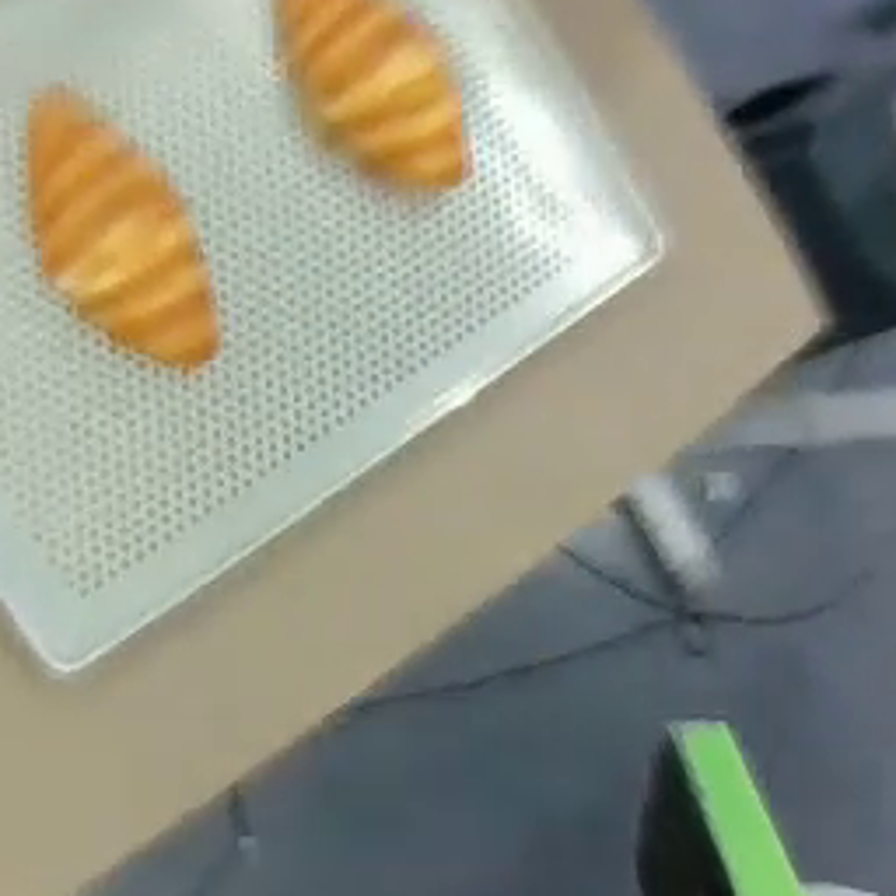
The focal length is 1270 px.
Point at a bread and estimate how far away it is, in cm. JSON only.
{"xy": [120, 246], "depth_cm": 57.3}
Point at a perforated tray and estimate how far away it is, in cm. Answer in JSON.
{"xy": [103, 481], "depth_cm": 60.8}
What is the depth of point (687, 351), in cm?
70.5
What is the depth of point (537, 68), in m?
0.687
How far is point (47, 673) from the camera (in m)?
0.594
